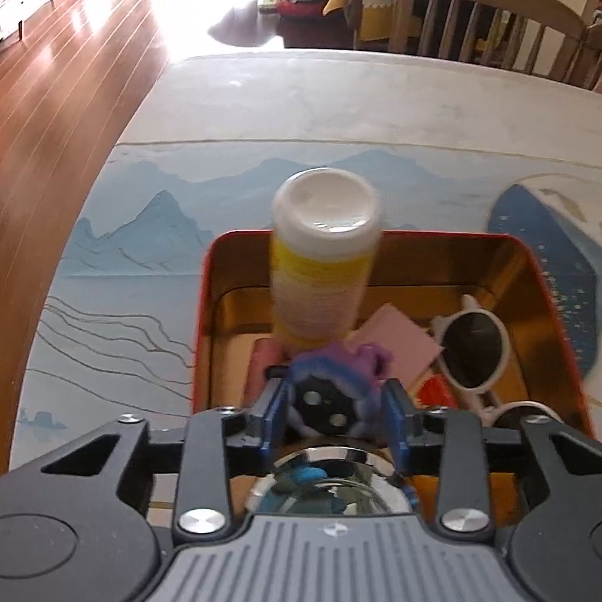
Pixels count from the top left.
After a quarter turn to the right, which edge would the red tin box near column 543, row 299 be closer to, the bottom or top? Bottom
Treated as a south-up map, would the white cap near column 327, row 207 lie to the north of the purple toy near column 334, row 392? No
